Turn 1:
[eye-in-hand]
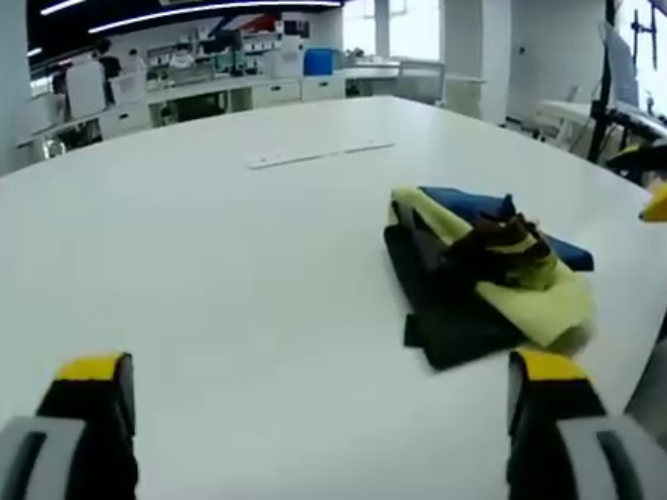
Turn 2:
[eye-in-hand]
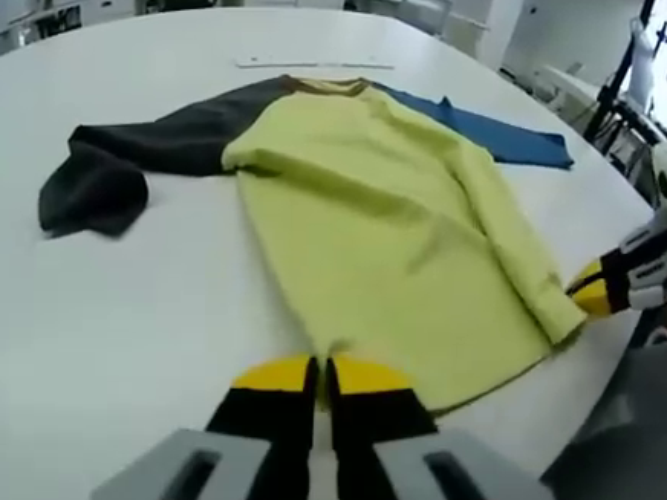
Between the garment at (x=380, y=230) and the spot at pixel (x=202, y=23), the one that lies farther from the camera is the spot at pixel (x=202, y=23).
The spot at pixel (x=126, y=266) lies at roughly 18.2 cm from the camera.
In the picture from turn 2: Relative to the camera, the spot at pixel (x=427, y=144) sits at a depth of 33.5 cm.
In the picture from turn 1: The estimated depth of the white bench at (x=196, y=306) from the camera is 25.6 cm.
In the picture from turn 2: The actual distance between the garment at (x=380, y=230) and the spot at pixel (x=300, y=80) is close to 26.8 cm.
